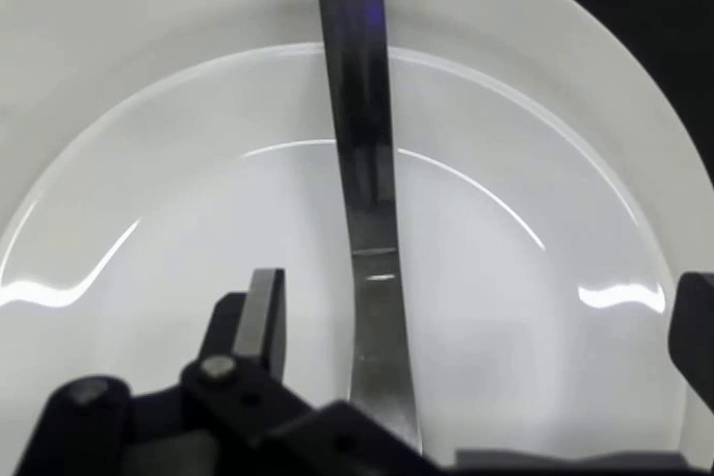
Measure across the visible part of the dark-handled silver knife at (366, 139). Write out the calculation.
Physical size ≈ 1.4 cm
Opposite edges: (337, 142), (392, 137)
Size in pixels = √((392 - 337)² + (142 - 137)²) = 55 px
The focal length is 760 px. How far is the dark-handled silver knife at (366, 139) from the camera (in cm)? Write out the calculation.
Depth = focal length × physical size / size in pixels = 760 × 1.4 / 55 = 19.3 cm
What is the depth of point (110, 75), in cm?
19.8
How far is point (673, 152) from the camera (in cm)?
19.9
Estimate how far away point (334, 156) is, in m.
0.21
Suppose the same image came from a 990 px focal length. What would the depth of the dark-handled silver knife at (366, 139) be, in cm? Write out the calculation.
Depth = focal length × physical size / size in pixels = 990 × 1.4 / 55 = 25.2 cm
